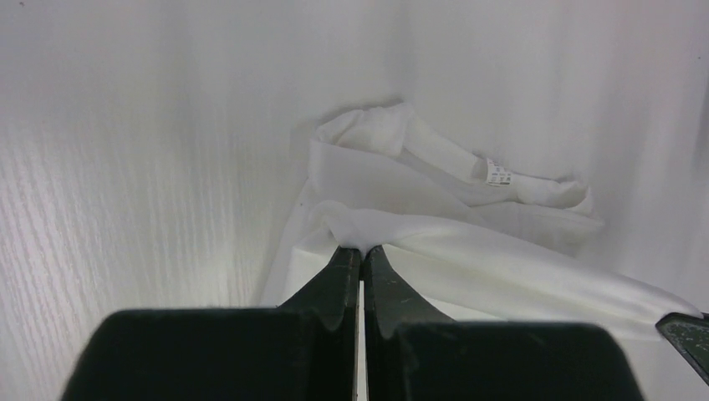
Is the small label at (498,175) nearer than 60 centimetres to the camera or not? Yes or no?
yes
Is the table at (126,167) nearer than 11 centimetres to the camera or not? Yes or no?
no
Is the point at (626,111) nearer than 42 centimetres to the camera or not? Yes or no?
yes
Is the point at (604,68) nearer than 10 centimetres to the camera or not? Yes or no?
no
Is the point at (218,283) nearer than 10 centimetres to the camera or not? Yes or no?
no
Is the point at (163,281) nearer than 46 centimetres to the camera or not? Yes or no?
yes
